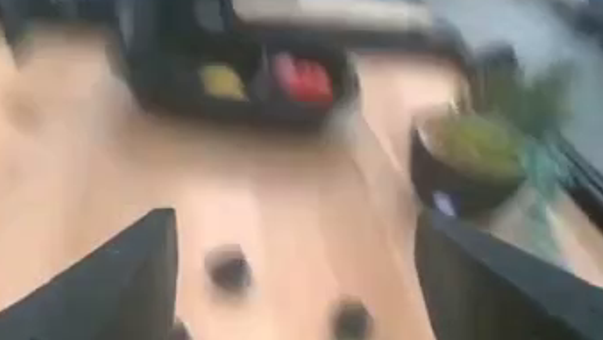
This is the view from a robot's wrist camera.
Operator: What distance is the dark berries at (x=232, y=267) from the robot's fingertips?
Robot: 287 mm
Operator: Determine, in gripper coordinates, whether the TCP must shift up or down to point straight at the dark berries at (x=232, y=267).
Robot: down
